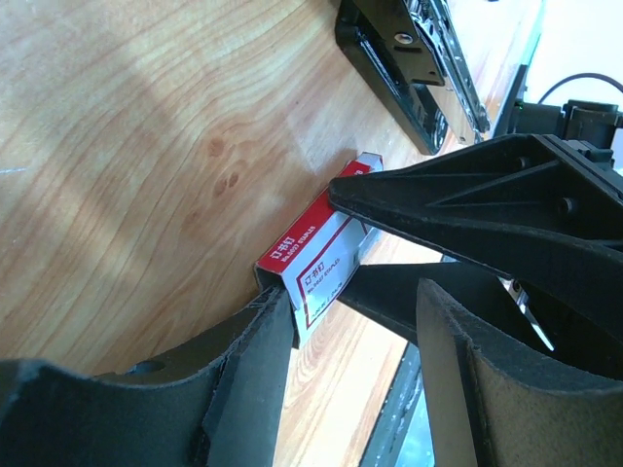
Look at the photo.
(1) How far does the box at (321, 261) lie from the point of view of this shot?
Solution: 0.151 metres
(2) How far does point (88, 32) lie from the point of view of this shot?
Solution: 0.078 metres
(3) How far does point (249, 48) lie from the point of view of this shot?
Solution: 0.112 metres
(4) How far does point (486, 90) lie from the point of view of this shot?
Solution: 0.397 metres
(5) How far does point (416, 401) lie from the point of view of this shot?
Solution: 0.410 metres
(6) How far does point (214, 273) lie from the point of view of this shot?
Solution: 0.121 metres
